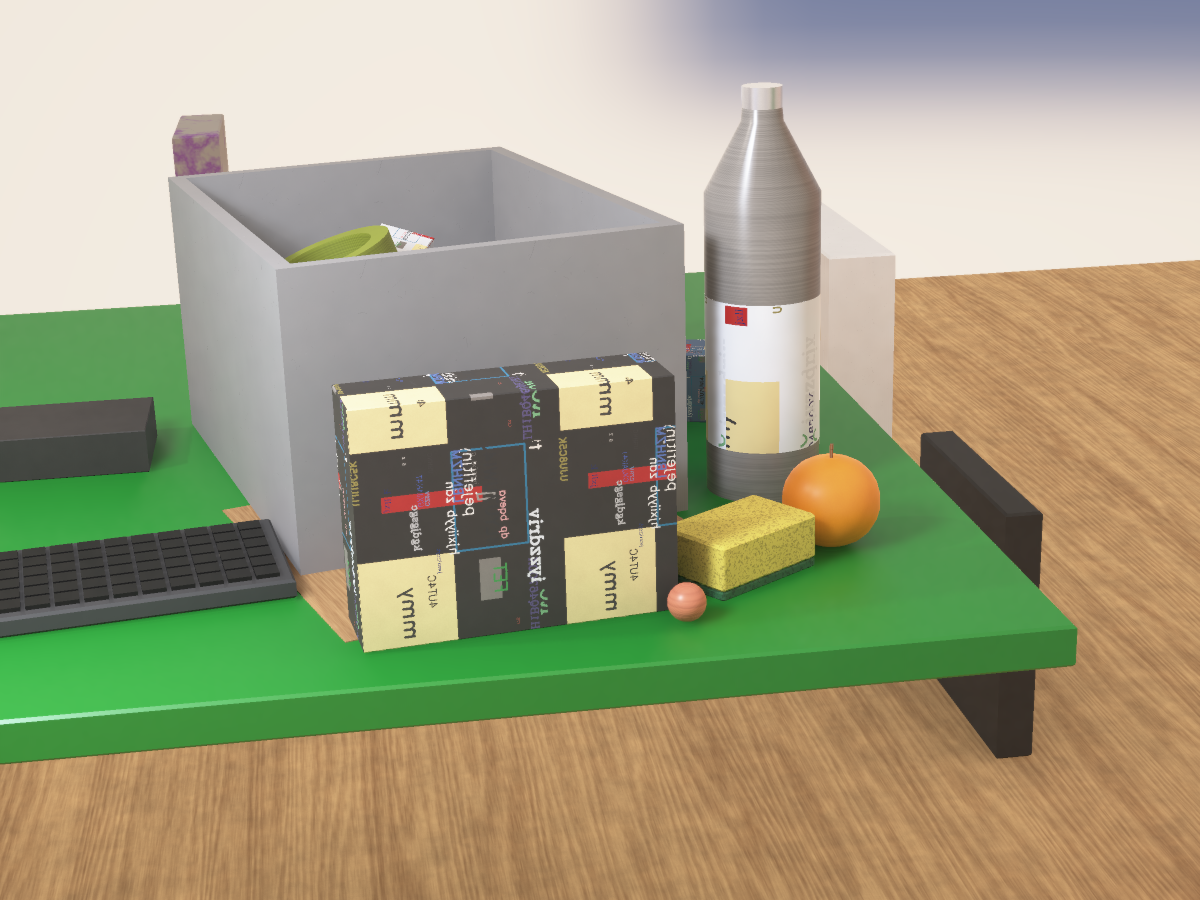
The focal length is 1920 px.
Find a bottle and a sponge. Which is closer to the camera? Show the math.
Bottle: pixel (761, 305), depth ≈ 142.1 cm
Sponge: pixel (744, 546), depth ≈ 128.9 cm
Comparison: 128.9 < 142.1
Closer: sponge
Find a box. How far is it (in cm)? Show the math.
Position in the image: (506, 498)
Edges: (342, 519), (675, 484)
Size in pixels = √((675 − 342)² + (519 − 484)²) = 335 px
True size ≈ 21.5 cm
Distance from the camera = focal length × true size ÷ size in pixels = 1920 × 21.5 ÷ 335 = 123.2 cm
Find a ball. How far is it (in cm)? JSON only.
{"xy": [686, 602], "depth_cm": 124.3}
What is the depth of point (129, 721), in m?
1.157
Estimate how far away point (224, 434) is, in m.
1.559
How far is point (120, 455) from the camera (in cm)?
157.4
